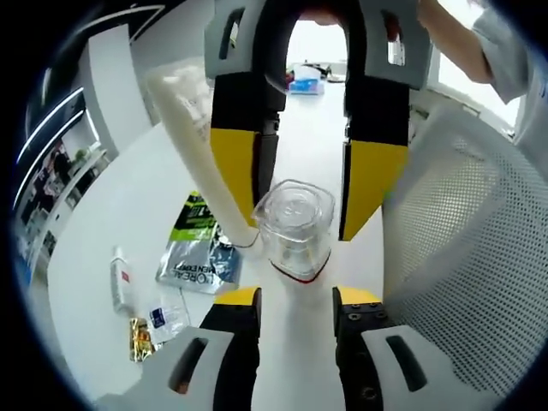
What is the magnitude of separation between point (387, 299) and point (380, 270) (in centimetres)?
3.6

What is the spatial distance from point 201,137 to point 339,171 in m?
0.228

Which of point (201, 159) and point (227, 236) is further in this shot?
point (227, 236)

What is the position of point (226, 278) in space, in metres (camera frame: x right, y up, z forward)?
(-0.067, -0.070, 0.171)

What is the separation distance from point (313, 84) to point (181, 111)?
73.5 cm

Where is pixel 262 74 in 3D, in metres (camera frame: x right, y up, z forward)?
(-0.010, 0.046, 0.048)

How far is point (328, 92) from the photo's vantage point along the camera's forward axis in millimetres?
686

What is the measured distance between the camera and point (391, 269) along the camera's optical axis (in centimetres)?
17.1

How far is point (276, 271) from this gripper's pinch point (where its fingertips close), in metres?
0.056

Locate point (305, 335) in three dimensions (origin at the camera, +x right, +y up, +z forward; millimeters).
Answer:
(12, -109, 132)

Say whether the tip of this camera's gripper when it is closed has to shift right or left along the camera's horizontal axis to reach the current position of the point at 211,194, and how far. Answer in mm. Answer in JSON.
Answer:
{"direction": "left", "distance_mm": 49}

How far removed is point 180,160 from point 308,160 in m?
0.308

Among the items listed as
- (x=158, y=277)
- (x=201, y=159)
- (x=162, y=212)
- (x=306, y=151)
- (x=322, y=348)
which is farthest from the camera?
(x=306, y=151)

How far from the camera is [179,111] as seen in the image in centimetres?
6.6

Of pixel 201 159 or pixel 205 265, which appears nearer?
pixel 201 159

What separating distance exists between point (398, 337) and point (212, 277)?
7.00 inches

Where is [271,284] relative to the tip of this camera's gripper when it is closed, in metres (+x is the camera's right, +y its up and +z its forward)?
(-0.017, -0.022, 0.044)

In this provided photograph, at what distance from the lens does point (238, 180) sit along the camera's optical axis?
2.83 inches

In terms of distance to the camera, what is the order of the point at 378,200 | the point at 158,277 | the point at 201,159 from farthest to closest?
the point at 158,277 > the point at 201,159 > the point at 378,200

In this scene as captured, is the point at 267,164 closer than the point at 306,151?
Yes

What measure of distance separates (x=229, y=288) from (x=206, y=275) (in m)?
0.033

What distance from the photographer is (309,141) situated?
1.144 ft

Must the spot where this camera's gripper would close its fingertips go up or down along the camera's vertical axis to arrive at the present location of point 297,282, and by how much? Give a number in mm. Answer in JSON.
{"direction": "down", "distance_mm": 20}

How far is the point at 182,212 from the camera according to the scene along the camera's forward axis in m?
0.242

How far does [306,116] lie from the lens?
0.454m

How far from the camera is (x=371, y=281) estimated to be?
159 millimetres

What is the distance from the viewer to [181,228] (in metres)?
0.222
